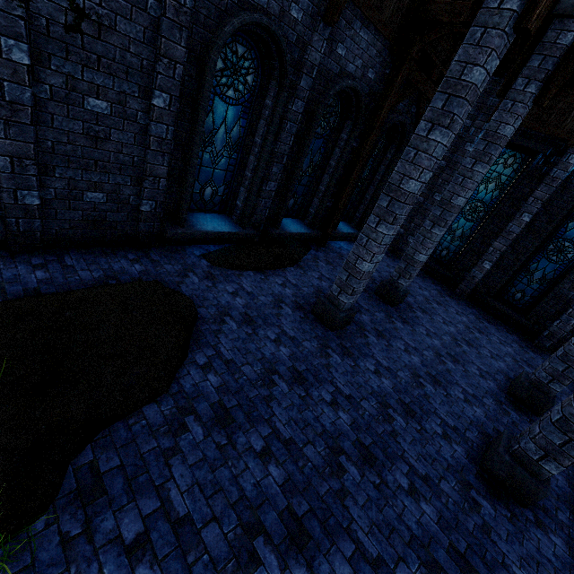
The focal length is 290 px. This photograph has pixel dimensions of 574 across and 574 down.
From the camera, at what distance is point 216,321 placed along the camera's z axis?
527 cm

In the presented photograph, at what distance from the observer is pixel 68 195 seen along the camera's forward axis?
16.2 feet

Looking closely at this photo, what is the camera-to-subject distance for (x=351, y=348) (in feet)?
19.9

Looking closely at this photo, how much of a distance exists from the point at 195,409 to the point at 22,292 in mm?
3160

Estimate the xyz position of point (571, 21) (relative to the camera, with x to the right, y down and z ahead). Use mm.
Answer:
(5349, -4978, 5391)

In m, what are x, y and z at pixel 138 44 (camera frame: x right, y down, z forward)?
(-2.26, -3.70, 4.38)

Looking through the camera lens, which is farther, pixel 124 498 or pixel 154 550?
pixel 124 498

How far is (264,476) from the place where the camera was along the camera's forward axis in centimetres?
337

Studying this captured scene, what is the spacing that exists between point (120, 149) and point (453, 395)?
800cm

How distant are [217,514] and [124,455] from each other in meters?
1.16

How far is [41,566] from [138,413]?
139cm

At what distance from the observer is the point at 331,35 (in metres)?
6.30

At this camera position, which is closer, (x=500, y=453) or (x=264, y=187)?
(x=500, y=453)

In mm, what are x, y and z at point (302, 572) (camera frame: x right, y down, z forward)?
(152, 2772, 2785)

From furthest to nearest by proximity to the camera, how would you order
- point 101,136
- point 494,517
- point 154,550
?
point 101,136, point 494,517, point 154,550

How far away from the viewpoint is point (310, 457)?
3.77 meters

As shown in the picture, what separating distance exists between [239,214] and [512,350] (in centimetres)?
939

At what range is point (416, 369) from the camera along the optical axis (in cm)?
630

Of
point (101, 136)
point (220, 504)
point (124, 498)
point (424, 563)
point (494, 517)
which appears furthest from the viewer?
point (101, 136)

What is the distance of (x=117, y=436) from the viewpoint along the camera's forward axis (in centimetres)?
317

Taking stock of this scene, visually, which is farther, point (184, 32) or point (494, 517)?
point (184, 32)

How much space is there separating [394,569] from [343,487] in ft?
2.79

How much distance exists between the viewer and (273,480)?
11.1 ft
